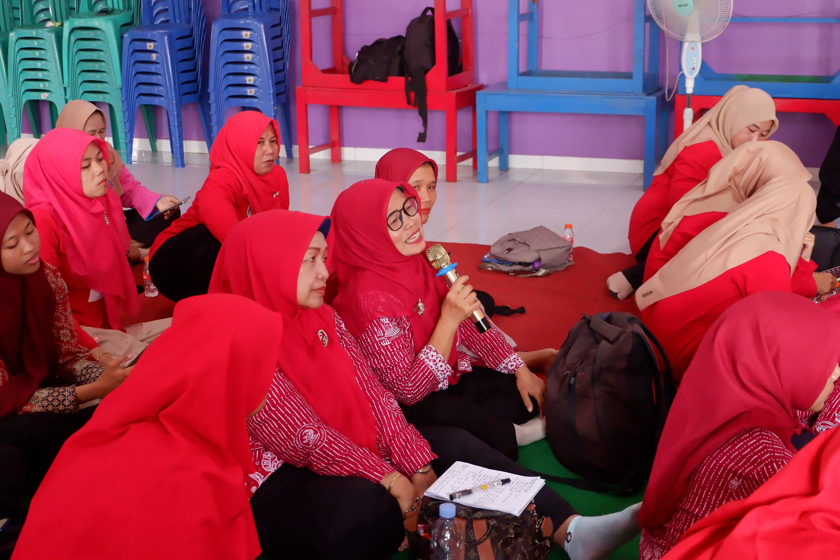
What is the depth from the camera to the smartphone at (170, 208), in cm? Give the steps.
Edge pixels: (145, 219), (190, 198)
Real size across the view ≈ 19.8 cm
Apparent size = √((190 - 145)² + (219 - 198)²) = 50 px
Focal length ≈ 1240 px
Depth = focal length × real size / apparent size = 1240 × 19.8 / 50 = 491.0 cm
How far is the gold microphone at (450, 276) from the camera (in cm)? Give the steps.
Edge pixels: (429, 247), (490, 327)
Real size across the view ≈ 26.1 cm
Apparent size = √((490 - 429)² + (327 - 247)²) = 101 px
Depth = focal length × real size / apparent size = 1240 × 26.1 / 101 = 320.4 cm
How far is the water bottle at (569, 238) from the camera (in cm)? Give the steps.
Edge pixels: (569, 223), (569, 261)
Real size across the view ≈ 15.8 cm
Apparent size = 261 - 223 = 38 px
Depth = focal length × real size / apparent size = 1240 × 15.8 / 38 = 515.6 cm
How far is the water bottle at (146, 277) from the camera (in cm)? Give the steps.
Edge pixels: (145, 256), (156, 296)
Real size across the view ≈ 16.2 cm
Apparent size = √((156 - 145)² + (296 - 256)²) = 41 px
Depth = focal length × real size / apparent size = 1240 × 16.2 / 41 = 490.0 cm
